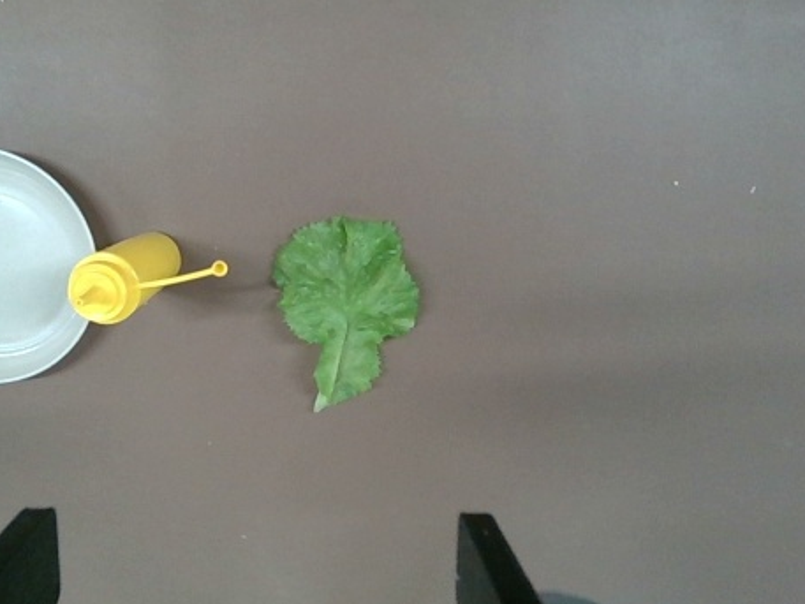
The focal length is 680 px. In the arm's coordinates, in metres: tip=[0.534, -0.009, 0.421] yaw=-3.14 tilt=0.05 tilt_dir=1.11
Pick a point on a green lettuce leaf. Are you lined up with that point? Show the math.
Green lettuce leaf: pixel (349, 291)
Where the gripper would land: (301, 276)
Offset right in the image ≈ 0.040 m
Offset up in the image ≈ -0.013 m
Image right, in the arm's axes = (cos(yaw), sin(yaw)) = (cos(-3.14), sin(-3.14)) = (-1.000, -0.002)
Image up, in the arm's axes = (-sin(yaw), cos(yaw)) = (0.002, -1.000)
Move = offset right × image right + offset up × image up = 0.040 × (-1.000, -0.002) + (-0.013) × (0.002, -1.000) = (-0.040, 0.013) m
Goal = tip + move = (0.534, -0.009) + (-0.040, 0.013) = (0.494, 0.004) m
Distance to move = √((-0.040)² + 0.013²) = 0.042 m
Lined up (within 0.02 m)? 0.042 ≥ 0.02, so no
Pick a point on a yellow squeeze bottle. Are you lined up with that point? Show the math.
Yellow squeeze bottle: pixel (115, 279)
Where the gripper would land: (301, 276)
Offset right in the image ≈ -0.114 m
Offset up in the image ≈ 0.020 m
Image right, in the arm's axes = (cos(yaw), sin(yaw)) = (cos(-3.14), sin(-3.14)) = (-1.000, -0.002)
Image up, in the arm's axes = (-sin(yaw), cos(yaw)) = (0.002, -1.000)
Move = offset right × image right + offset up × image up = -0.114 × (-1.000, -0.002) + 0.020 × (0.002, -1.000) = (0.114, -0.020) m
Goal = tip + move = (0.534, -0.009) + (0.114, -0.020) = (0.648, -0.029) m
Distance to move = √(0.114² + (-0.020)²) = 0.116 m
Lined up (within 0.02 m)? 0.116 ≥ 0.02, so no
